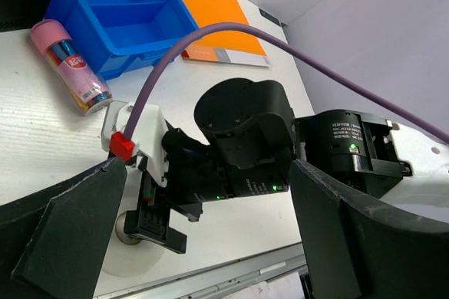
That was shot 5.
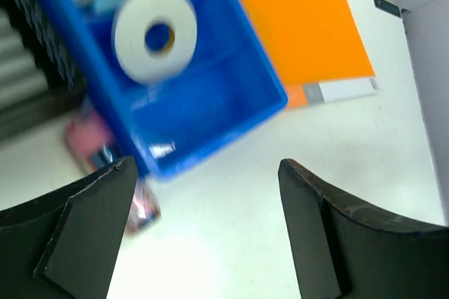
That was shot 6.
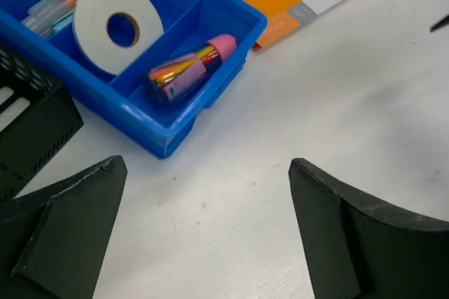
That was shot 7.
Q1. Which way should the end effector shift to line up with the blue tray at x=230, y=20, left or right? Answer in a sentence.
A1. Aligning the TCP with the blue tray at x=230, y=20 requires a shift to the right.

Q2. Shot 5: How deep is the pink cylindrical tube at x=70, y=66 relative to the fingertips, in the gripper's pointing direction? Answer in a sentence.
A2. Along the tool axis, the pink cylindrical tube at x=70, y=66 sits beyond the tool tip by 212 millimetres.

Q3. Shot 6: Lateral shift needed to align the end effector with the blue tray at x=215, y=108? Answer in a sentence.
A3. Measured left/right from the fingertips, the blue tray at x=215, y=108 sits 2 millimetres to the right.

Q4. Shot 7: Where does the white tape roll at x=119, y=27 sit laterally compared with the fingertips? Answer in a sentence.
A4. The left-right offset of the white tape roll at x=119, y=27 with respect to the end effector is 128 millimetres to the left.

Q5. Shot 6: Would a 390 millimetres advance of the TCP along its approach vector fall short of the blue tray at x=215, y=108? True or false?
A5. false

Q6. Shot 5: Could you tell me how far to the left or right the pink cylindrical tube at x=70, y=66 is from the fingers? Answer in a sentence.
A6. The off-center distance of the pink cylindrical tube at x=70, y=66 from the gripper centerline is 176 millimetres to the left.

